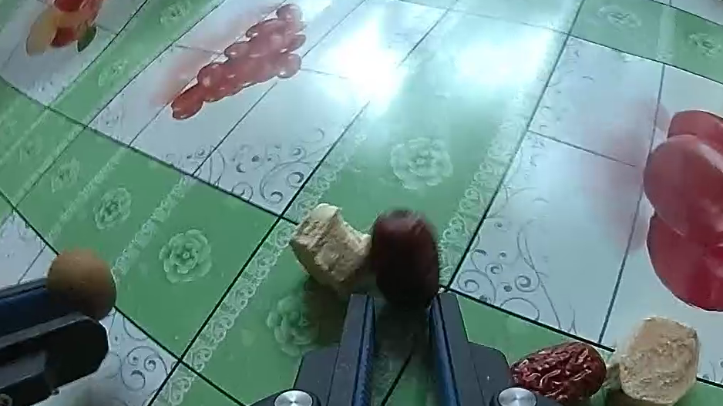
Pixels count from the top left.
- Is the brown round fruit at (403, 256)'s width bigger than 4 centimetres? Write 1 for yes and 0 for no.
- 0
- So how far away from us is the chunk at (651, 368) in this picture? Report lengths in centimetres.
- Around 10.0 centimetres.
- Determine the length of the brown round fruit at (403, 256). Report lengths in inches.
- 1.1 inches.
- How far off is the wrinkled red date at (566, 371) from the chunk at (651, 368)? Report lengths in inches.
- It's about 0.9 inches.
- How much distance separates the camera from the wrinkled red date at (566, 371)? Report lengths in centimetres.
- Depth: 10.6 centimetres.
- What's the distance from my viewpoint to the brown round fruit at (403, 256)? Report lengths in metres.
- 0.122 metres from the camera.
